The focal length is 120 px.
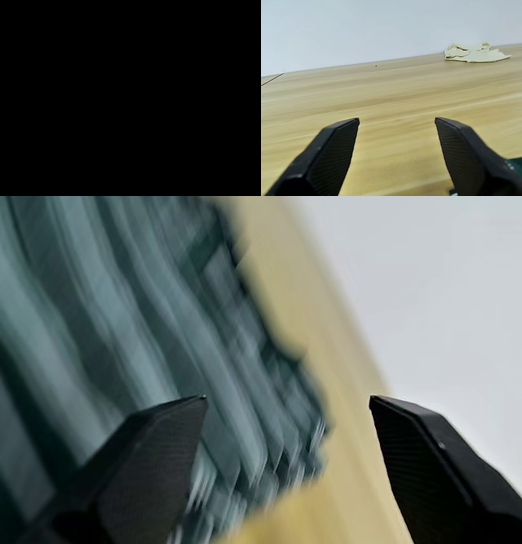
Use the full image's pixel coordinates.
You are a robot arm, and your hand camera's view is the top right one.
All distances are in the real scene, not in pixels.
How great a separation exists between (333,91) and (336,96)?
0.045 meters

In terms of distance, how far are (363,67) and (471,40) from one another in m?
0.534

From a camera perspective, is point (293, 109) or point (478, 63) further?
point (478, 63)

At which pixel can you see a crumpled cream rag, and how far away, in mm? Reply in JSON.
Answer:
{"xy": [475, 51], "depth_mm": 565}

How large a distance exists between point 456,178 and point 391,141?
0.120 metres

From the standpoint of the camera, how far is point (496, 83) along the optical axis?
1.058 feet

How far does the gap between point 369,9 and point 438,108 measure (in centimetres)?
49.0

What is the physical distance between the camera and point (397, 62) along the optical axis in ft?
1.854

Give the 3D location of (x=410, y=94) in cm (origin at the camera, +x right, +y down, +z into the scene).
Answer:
(4.3, -3.0, 30.8)

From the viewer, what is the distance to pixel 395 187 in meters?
0.132

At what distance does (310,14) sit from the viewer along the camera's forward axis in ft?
1.529

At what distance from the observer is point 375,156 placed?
163 millimetres

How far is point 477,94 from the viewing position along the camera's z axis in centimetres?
28.6

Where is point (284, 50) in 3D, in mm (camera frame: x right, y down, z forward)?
(-452, -233, 511)

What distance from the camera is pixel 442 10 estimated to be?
0.528m

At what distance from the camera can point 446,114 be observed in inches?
9.20

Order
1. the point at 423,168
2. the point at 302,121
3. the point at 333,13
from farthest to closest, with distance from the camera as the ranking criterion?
1. the point at 333,13
2. the point at 302,121
3. the point at 423,168

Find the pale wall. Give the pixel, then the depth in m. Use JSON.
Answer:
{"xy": [383, 28], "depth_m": 0.525}

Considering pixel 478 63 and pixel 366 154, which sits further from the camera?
pixel 478 63
